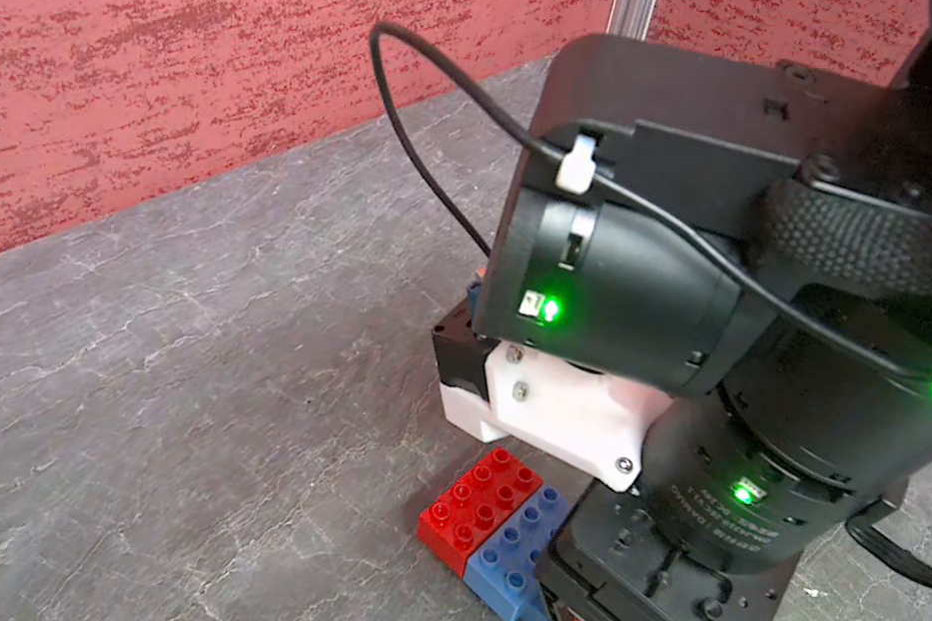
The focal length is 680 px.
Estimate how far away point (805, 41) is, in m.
0.66
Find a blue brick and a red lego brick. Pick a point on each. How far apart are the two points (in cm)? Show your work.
Blue brick: at (502, 578), depth ≈ 32.2 cm
Red lego brick: at (475, 507), depth ≈ 34.6 cm
Gap in the image plane ≈ 2.9 cm
Depth gap = 34.6 − 32.2 = 2.4 cm
Total distance = √(gap in the image plane² + depth gap²) = √(2.9² + 2.4²) = 3.8 cm
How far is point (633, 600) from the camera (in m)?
0.22
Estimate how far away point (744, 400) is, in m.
0.18
